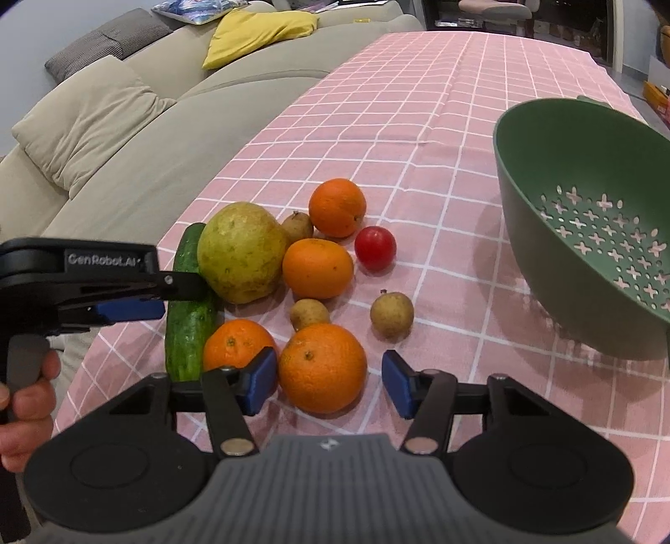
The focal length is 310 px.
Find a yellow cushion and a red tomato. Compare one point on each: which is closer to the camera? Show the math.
Yellow cushion: at (260, 29), depth ≈ 89.4 cm
Red tomato: at (375, 247), depth ≈ 19.6 cm
Comparison: 19.6 < 89.4
Closer to the camera: red tomato
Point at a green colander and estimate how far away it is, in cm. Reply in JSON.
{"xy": [586, 234], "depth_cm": 17.9}
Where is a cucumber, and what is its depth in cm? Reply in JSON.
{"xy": [188, 327], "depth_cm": 18.6}
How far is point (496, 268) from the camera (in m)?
0.187
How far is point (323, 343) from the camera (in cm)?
15.0
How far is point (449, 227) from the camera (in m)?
0.218
